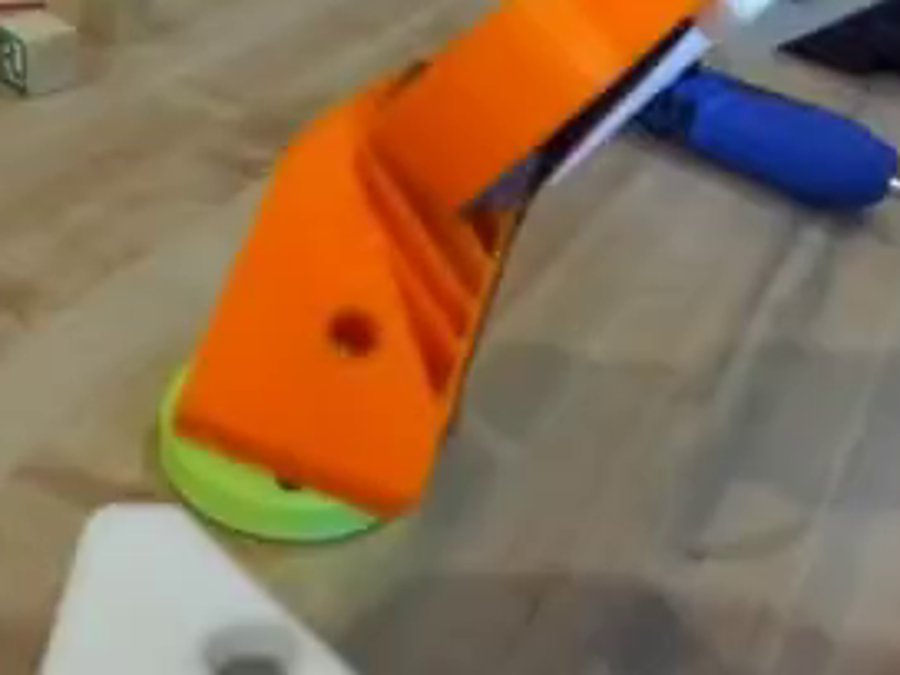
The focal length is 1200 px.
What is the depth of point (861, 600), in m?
0.395
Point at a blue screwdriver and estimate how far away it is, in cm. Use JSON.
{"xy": [756, 130], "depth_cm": 60.7}
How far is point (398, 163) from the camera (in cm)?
18.5
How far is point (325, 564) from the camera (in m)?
0.375
